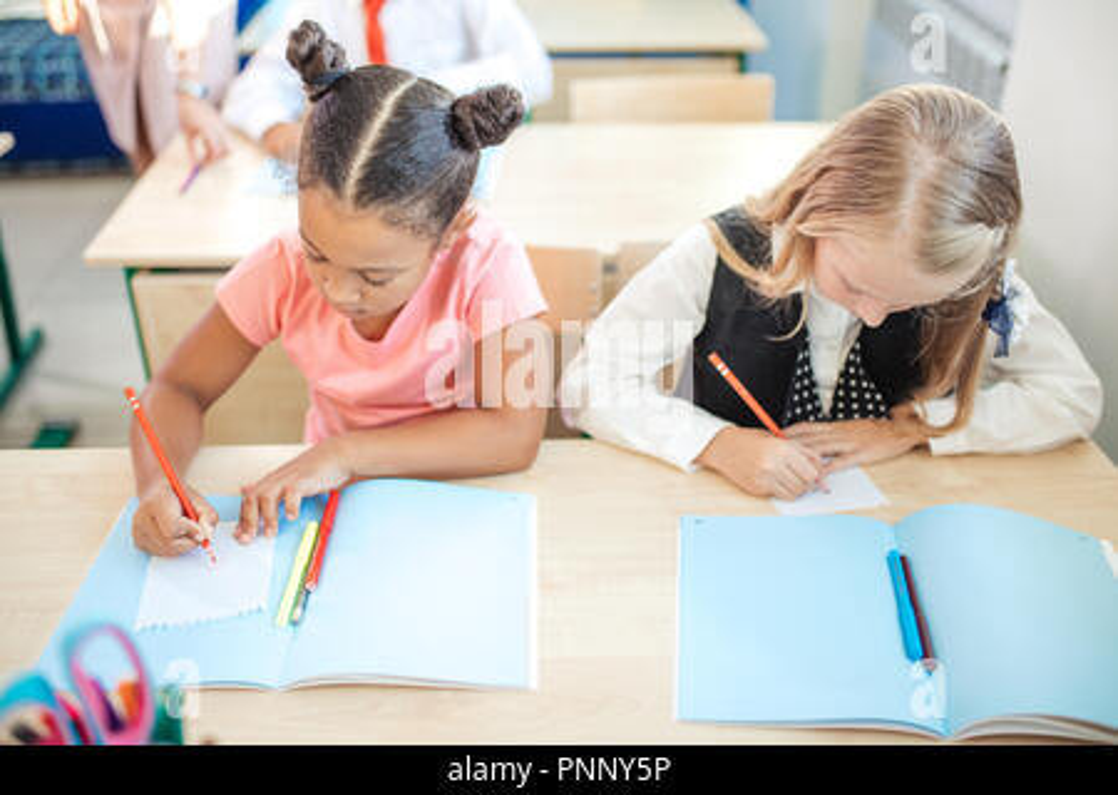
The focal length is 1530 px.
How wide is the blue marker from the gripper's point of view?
0.9 centimeters
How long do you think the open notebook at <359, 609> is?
34.9 centimeters
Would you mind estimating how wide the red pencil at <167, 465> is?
0.6 centimeters
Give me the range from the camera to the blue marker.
112.3 centimeters
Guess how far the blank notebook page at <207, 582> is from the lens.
114.3 centimeters
